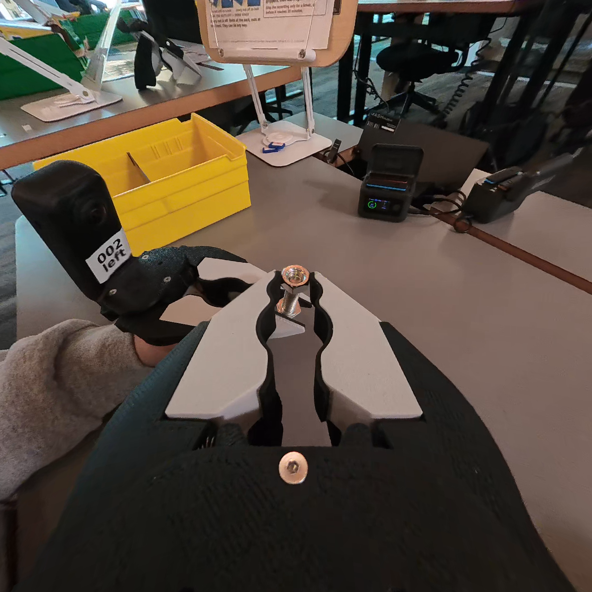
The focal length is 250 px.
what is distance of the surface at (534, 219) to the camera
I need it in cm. 37.3 cm
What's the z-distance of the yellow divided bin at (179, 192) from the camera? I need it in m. 0.355 m
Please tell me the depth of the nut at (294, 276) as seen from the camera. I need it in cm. 15.1 cm
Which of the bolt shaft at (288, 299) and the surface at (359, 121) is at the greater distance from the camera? the surface at (359, 121)
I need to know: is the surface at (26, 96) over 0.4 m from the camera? yes
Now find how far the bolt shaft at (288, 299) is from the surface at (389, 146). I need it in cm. 33.4 cm
